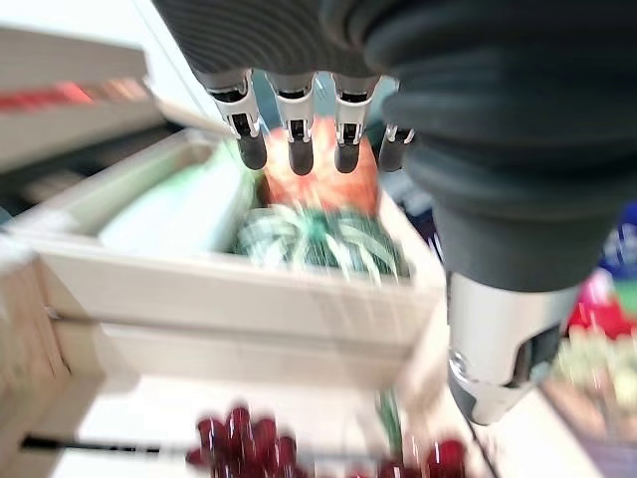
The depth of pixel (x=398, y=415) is 12 in.
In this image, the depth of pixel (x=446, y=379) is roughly 11 in.
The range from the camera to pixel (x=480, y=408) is 3 in.
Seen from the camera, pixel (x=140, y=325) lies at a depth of 12 in.
